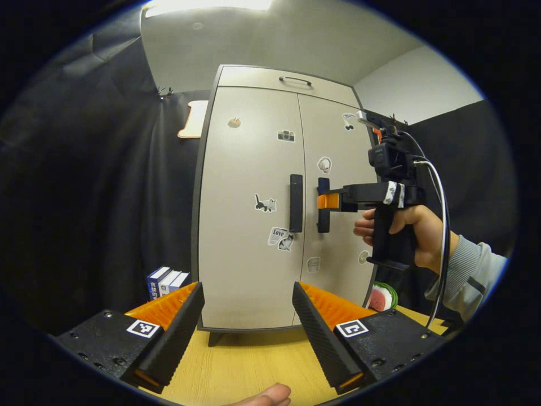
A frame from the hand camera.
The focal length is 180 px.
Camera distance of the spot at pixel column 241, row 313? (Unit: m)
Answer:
Maybe 0.384 m.
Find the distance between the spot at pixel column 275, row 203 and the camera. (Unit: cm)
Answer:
Depth: 41.4 cm.
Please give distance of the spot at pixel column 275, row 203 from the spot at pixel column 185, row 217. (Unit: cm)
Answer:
Somewhere around 56.2 cm.
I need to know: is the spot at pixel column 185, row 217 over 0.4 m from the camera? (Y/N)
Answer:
Y
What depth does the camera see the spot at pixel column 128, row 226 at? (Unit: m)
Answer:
Depth: 0.592 m.
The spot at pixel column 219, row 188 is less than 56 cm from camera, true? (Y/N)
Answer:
Y
